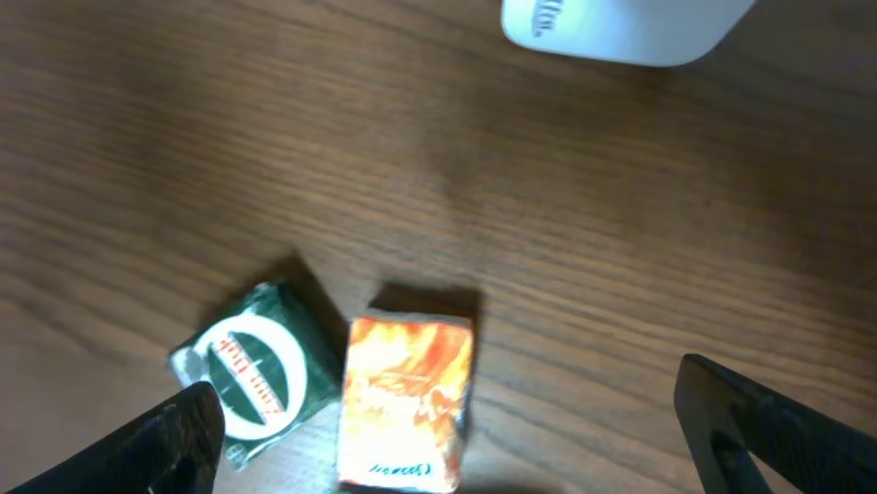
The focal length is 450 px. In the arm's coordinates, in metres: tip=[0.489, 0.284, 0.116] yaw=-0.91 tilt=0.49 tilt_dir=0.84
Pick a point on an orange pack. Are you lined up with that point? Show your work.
Orange pack: pixel (409, 350)
Going straight down, the gripper lands at: (457, 340)
Gap right in the image ≈ -0.020 m
Gap up in the image ≈ -0.005 m
Image right, in the arm's axes = (cos(yaw), sin(yaw)) = (cos(-0.91), sin(-0.91)) = (0.614, -0.790)
Image up, in the arm's axes = (-sin(yaw), cos(yaw)) = (0.790, 0.614)
Move = gap right × image right + gap up × image up = -0.020 × (0.614, -0.790) + (-0.005) × (0.790, 0.614) = (-0.016, 0.013) m
New position = tip + move = (0.489, 0.284) + (-0.016, 0.013) = (0.473, 0.297) m
Length of the move = √((-0.016)² + 0.013²) = 0.021 m
Lined up (within 0.02 m)? 0.021 ≥ 0.02, so no
